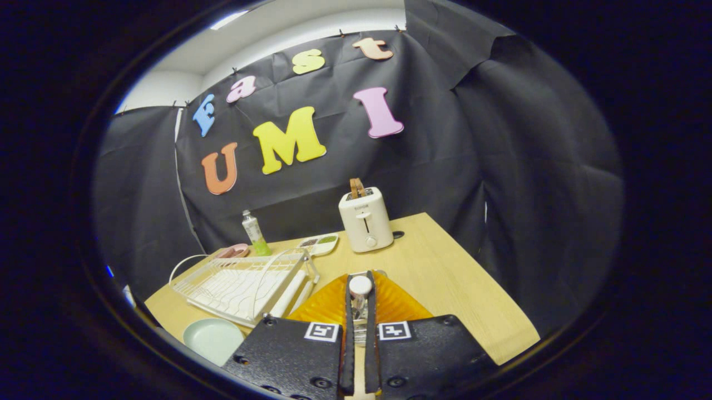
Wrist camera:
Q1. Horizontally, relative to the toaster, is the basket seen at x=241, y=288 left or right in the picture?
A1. Left

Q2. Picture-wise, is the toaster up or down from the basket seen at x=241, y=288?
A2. Up

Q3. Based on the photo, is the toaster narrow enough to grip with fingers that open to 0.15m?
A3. Yes

